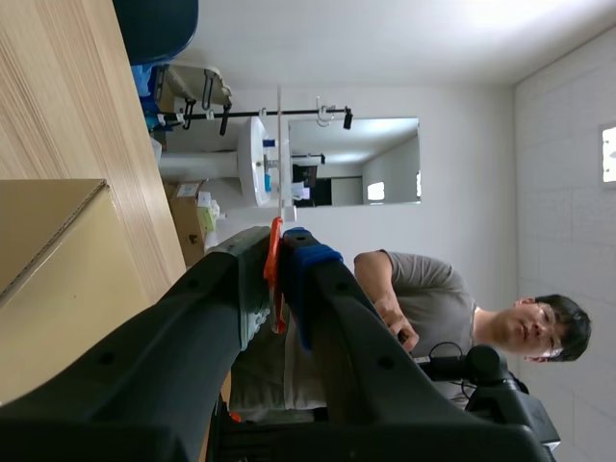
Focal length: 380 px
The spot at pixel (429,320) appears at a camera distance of 38.3in.
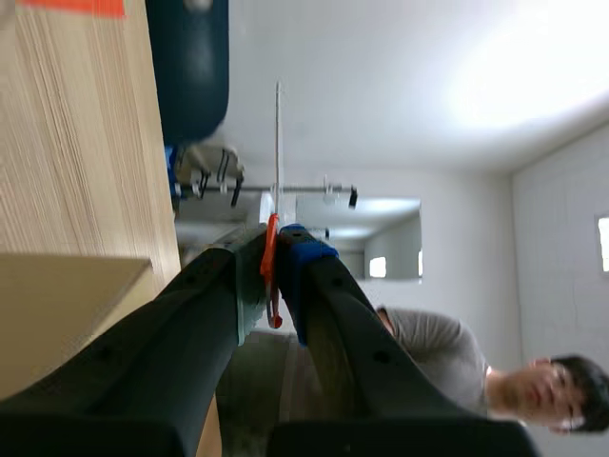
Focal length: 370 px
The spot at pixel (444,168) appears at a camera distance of 98.4in.
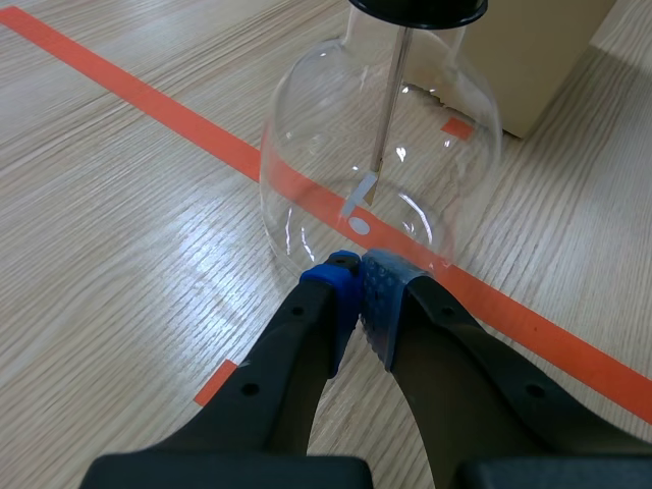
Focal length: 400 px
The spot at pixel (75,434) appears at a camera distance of 5.6in.
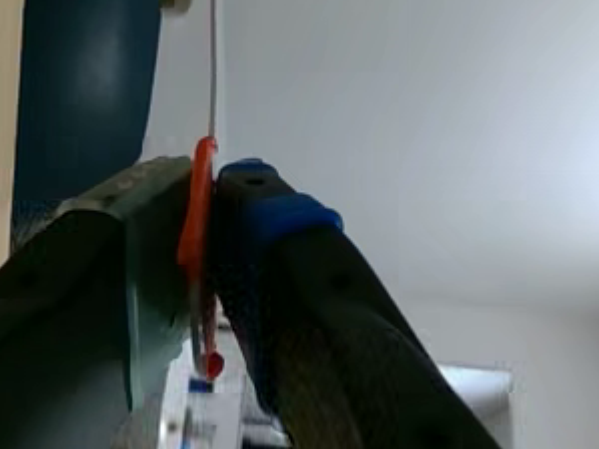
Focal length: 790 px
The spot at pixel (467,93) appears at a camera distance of 61.5in.
